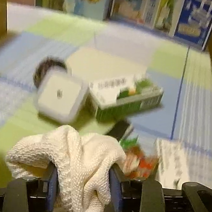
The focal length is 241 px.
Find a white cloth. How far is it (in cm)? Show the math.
Location: (80, 162)
Edges: (46, 133), (103, 211)
Apparent size = √((103 - 46)² + (211 - 133)²) = 97 px
Actual size ≈ 5.8 cm
Depth = focal length · actual size / apparent size = 241 · 5.8 / 97 = 14.4 cm
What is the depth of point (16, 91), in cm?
37.0
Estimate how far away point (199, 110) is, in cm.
39.0
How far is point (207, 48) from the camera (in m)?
0.580
